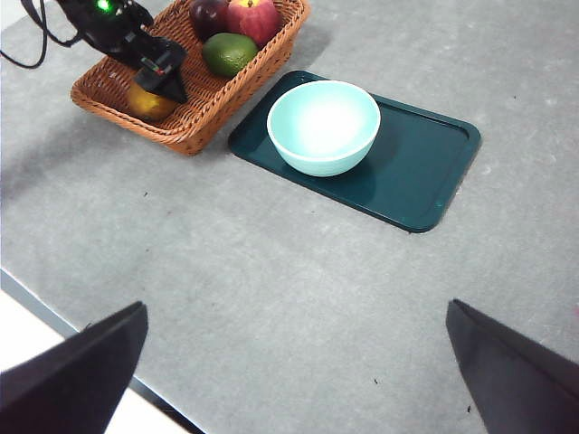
How far does the golden fruit seen at column 147, row 105 sit from pixel column 383, row 371, in cm?
39.3 cm.
How far does the green fruit seen at column 228, row 52 sit from the red apple seen at column 255, row 17, in cm?
6.0 cm.
How far does the basket seen at column 194, row 127 sit from the dark purple fruit seen at column 209, row 14, in cm?
20.2 cm.
How far does pixel column 179, row 393 sit from pixel column 118, row 150, in cm?
31.5 cm.
How far does pixel column 228, row 199 sit from pixel column 460, row 187, in cm?
25.3 cm.
How far does pixel column 171, row 316 sit from pixel column 445, row 307, in cm?
25.5 cm.
